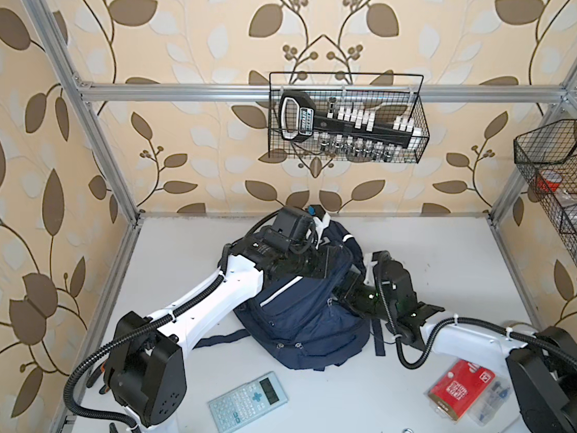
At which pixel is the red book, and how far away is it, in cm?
(462, 385), 86.6 cm
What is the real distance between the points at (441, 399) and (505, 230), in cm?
66.5
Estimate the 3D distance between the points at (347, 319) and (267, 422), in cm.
28.6
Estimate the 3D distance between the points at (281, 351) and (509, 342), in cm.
46.5
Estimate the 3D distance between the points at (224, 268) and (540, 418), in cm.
45.3
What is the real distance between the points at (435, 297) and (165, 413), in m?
0.781
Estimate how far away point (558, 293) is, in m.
0.990
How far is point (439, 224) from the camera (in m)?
1.225
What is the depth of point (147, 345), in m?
0.519
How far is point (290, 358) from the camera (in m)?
0.860
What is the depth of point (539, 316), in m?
1.047
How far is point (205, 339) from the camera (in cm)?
94.0
